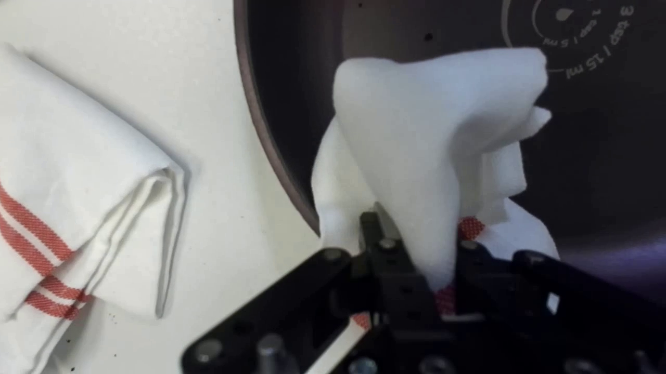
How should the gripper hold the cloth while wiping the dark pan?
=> Keep a firm pinch on the bunched fabric and press it lightly against the surface.
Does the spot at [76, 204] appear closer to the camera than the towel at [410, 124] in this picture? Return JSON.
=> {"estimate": false}
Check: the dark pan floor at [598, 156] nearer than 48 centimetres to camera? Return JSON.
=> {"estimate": true}
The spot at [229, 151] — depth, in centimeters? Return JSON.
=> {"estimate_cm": 25.0}
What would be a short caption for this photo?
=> Robot gripper holding a cloth over a dark pan
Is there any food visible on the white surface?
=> No, there isn't.
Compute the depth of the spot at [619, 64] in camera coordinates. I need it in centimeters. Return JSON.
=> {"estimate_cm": 19.0}
